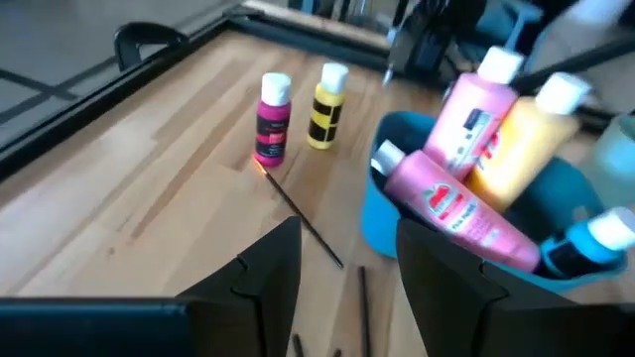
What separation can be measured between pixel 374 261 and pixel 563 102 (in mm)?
196

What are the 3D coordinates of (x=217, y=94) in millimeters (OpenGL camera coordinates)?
(-139, 118, -439)

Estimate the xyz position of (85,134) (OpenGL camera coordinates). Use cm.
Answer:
(-25.2, 5.0, -34.3)

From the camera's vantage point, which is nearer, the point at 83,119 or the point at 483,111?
the point at 483,111

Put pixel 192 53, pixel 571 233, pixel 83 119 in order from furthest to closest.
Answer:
1. pixel 192 53
2. pixel 83 119
3. pixel 571 233

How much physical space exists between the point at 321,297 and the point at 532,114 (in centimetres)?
22.3

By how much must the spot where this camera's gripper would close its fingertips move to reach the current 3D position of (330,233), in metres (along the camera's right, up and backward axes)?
(0.001, -0.031, -0.198)

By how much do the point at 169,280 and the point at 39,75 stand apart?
7.001 ft

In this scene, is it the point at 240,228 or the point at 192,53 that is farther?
the point at 192,53

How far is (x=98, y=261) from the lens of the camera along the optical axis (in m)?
0.249

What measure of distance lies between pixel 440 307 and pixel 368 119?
40.7cm

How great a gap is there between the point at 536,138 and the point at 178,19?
2890mm

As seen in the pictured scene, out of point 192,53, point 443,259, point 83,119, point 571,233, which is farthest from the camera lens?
point 192,53

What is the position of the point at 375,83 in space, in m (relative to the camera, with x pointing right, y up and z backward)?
(0.095, 0.164, -0.542)

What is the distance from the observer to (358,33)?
68.4 centimetres

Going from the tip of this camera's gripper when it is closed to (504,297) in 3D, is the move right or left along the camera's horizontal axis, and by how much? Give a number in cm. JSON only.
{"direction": "right", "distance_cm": 2.3}

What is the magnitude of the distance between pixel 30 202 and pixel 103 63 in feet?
6.785

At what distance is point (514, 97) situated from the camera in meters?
0.264

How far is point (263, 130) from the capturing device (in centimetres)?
32.6

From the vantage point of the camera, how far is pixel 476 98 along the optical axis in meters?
0.265

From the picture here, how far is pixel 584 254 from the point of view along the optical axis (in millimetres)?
244

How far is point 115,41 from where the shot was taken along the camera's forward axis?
44.7 cm

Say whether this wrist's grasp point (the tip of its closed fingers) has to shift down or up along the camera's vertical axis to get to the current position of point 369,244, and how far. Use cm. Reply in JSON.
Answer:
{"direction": "down", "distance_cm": 3.9}

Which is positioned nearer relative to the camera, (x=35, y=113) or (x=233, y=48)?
(x=233, y=48)

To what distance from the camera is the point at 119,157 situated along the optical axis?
32.8 cm

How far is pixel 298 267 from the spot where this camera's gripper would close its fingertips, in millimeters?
22

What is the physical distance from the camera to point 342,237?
12.09 inches
